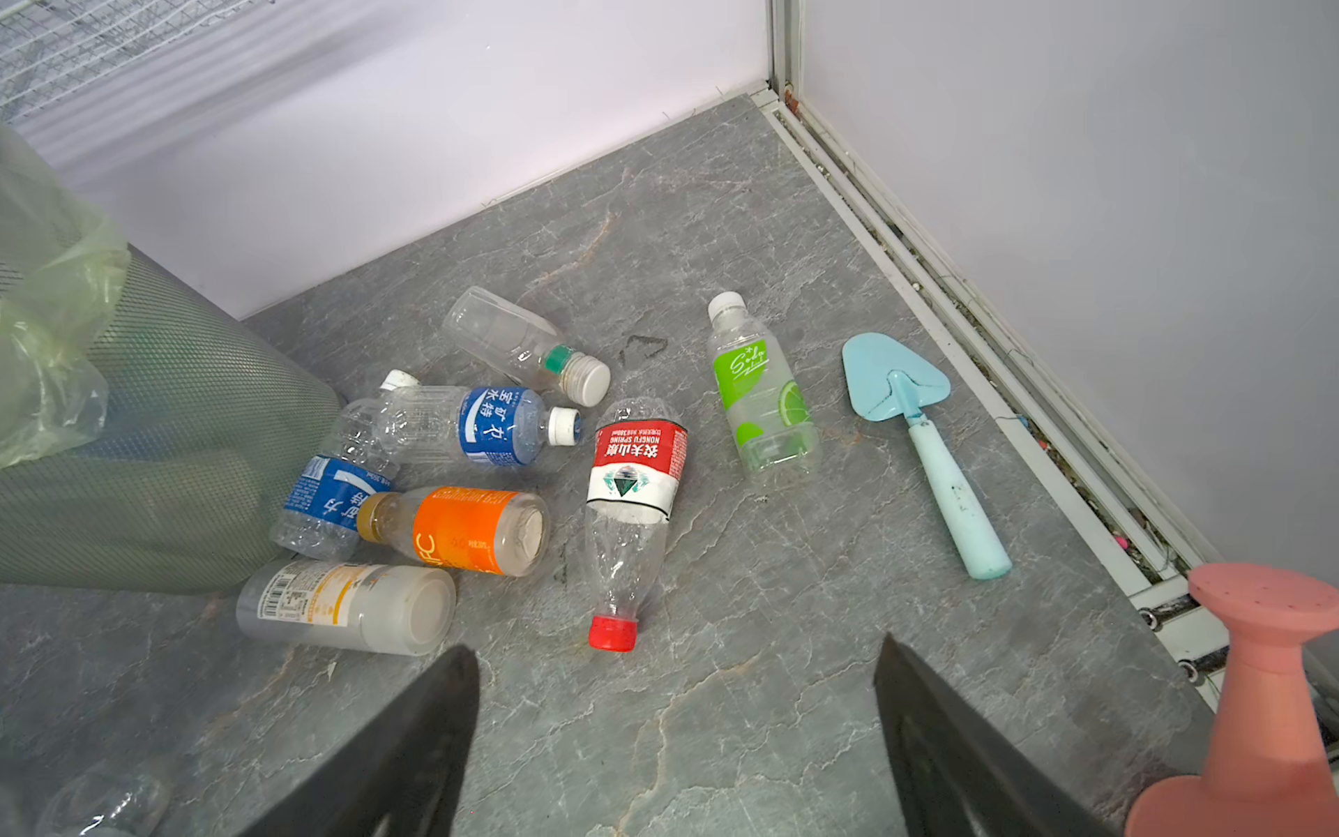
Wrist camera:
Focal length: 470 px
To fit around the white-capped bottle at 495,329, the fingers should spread 2.3 inches.
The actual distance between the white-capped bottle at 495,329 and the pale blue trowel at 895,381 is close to 13.3 inches.
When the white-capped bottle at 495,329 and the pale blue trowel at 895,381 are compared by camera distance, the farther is the white-capped bottle.
